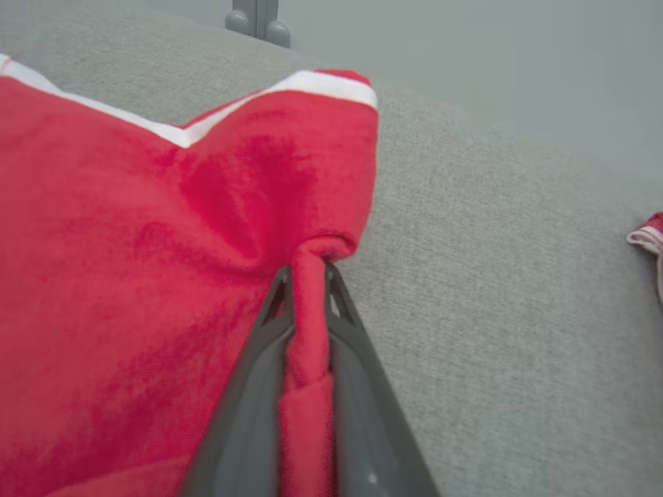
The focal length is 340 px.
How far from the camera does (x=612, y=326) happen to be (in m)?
0.166

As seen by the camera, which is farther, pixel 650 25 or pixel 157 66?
pixel 650 25

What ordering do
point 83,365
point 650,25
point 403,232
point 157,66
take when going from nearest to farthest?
1. point 83,365
2. point 403,232
3. point 157,66
4. point 650,25

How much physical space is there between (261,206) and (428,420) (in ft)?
0.309

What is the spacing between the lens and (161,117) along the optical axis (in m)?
0.166

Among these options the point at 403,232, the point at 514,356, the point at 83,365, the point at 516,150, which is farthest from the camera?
the point at 516,150

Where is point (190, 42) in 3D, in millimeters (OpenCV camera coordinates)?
(-94, -139, 217)

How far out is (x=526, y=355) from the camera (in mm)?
145

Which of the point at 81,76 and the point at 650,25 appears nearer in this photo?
the point at 81,76

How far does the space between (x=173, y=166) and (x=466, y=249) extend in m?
0.139

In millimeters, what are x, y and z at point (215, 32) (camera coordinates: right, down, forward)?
(-83, -155, 235)

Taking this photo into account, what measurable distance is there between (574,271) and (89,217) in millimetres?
220

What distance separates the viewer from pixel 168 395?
9.5 centimetres

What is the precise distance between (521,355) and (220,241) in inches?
5.01

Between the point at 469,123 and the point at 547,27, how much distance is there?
346 mm

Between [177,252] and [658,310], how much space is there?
0.229 meters

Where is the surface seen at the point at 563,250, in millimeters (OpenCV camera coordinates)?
(118, 1, 187)

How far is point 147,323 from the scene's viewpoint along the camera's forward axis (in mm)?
107

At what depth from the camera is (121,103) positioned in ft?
0.541

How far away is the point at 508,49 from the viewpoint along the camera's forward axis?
19.11 inches

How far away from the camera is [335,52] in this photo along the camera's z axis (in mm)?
532

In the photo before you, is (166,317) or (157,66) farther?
(157,66)

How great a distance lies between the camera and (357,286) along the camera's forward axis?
142mm
